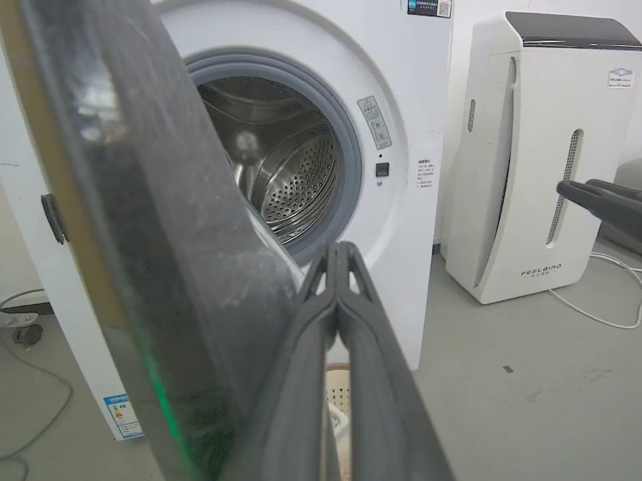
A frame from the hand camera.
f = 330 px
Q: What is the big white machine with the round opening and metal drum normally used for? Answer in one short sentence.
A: It is normally used for washing clothes.
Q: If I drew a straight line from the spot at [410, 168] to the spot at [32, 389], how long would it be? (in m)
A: Roughly 0.981m in a straight line.
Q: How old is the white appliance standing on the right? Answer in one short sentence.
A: I can't tell its age from the photo.
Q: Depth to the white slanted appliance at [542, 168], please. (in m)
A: It's about 0.742m away.
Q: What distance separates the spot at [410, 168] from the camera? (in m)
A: I'd estimate 0.508m.
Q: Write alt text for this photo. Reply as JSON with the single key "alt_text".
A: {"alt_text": "A dark gripper in front of an open white front-loading machine with a metal drum, with another white appliance standing on the grey floor to the right."}
